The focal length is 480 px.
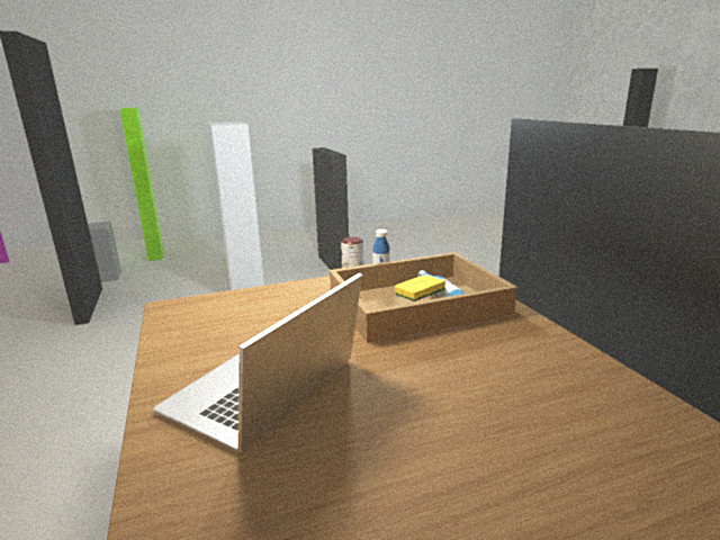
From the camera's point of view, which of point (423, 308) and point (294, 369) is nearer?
point (294, 369)

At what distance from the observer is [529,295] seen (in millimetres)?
1600

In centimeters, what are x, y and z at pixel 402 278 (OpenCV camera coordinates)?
(12.4, 2.5, 141.1)

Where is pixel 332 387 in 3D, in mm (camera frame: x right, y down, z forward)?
(-54, 230, 939)

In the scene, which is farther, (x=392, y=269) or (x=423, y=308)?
(x=392, y=269)

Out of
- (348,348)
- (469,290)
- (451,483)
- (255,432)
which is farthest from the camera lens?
(469,290)

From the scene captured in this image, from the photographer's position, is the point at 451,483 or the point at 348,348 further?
the point at 348,348

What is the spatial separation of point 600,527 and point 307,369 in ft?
1.635

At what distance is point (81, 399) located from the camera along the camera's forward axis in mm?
1950

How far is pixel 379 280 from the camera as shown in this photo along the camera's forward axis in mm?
1388

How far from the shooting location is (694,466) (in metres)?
0.723

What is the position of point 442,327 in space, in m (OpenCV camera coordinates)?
(0.199, 0.140, 1.158)

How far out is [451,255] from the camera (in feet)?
4.735

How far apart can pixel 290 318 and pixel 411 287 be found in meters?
0.499

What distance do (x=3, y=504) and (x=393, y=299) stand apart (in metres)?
1.336

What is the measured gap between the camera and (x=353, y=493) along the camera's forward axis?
69.1cm

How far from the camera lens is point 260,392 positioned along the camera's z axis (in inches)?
29.66

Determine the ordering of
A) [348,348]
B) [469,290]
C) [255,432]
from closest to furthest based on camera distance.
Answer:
1. [255,432]
2. [348,348]
3. [469,290]

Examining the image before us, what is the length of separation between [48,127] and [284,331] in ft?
7.556

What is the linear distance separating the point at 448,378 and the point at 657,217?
2.086 ft

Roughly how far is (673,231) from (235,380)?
1009 millimetres

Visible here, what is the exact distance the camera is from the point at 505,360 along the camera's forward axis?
101.6 centimetres

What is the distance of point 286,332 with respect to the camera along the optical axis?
2.500 feet
